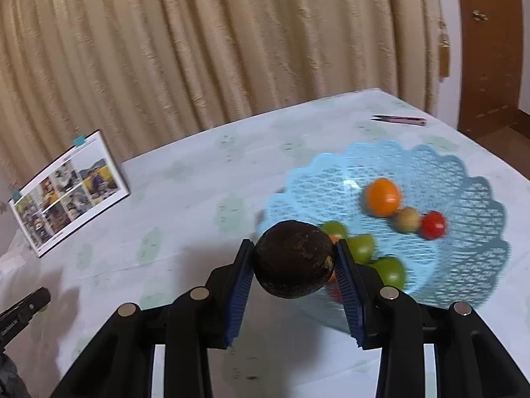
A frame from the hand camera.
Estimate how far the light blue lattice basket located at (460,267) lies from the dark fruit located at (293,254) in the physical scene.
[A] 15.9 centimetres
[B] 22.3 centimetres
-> A
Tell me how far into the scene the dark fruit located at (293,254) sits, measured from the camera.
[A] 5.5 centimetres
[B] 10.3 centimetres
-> B
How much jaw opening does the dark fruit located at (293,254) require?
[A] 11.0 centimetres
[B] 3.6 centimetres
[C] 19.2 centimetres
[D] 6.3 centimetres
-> B
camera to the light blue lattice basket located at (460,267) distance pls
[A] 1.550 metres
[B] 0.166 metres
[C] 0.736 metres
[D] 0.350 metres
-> B
